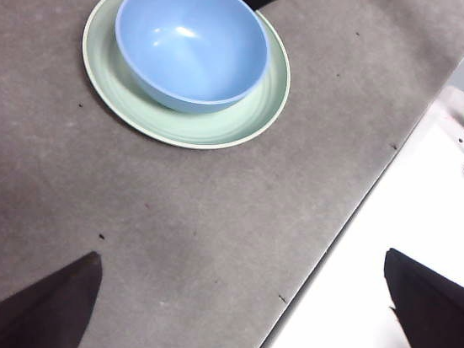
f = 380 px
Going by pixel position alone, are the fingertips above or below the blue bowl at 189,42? Below
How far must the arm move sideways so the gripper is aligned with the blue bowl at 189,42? Left: 0.06 meters
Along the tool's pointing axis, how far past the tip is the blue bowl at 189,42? Approx. 0.32 meters
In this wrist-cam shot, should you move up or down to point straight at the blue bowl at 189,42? Up
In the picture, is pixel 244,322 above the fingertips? No
